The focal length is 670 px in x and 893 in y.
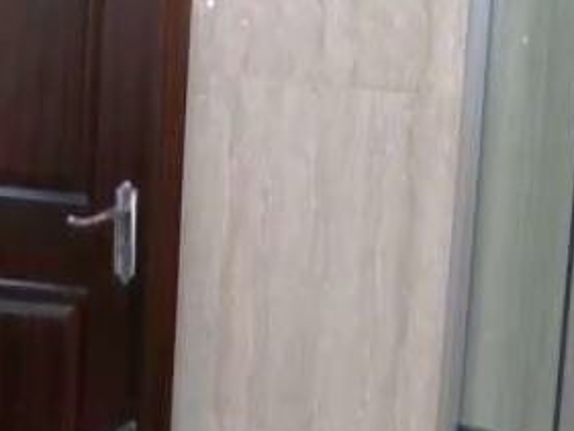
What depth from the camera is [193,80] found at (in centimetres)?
117.9

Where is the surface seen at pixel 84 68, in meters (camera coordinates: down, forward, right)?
(-0.212, 1.259, -0.386)

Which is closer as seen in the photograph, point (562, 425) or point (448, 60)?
point (562, 425)

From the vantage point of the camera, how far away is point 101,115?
4.153 ft

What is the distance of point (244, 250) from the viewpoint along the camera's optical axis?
47.12 inches

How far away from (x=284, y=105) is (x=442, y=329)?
41.9 cm

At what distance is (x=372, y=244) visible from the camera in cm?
120.9

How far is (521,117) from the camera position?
117.7 centimetres

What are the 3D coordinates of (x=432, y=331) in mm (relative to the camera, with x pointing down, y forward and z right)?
(158, 1222, 265)

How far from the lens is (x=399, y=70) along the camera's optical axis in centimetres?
119.8

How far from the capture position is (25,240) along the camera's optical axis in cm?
127.0

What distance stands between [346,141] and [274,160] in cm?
13.1

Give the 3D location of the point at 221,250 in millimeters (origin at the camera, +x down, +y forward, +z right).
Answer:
(45, 1195, -117)

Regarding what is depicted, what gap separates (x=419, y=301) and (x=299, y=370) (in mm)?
239

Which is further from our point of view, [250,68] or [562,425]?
[250,68]

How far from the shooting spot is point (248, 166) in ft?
3.906

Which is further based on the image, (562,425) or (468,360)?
(468,360)

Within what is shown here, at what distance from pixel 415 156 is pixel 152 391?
1.865 feet

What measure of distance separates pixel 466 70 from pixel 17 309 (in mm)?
911

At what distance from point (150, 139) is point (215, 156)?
0.117 m

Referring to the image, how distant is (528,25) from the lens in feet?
3.844
